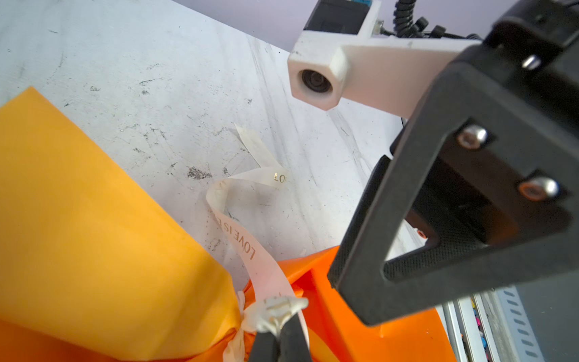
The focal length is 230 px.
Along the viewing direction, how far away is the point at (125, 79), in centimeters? 30.5 centimeters
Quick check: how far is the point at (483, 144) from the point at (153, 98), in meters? 0.350 meters
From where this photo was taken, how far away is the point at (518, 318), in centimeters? 31.1 centimeters
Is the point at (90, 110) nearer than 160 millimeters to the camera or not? nope
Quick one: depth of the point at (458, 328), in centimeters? 27.8 centimeters
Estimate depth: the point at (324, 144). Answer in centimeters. 36.9 centimeters
